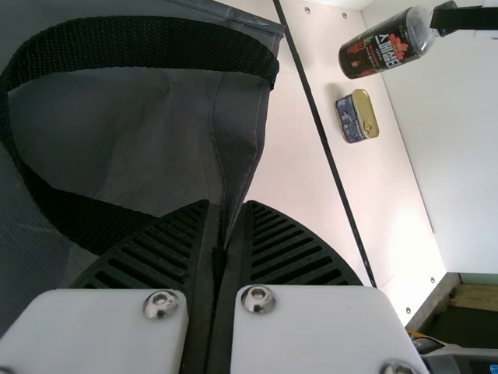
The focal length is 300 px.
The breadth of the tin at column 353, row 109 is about 66 millimetres.
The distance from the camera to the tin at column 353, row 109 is 582 millimetres.
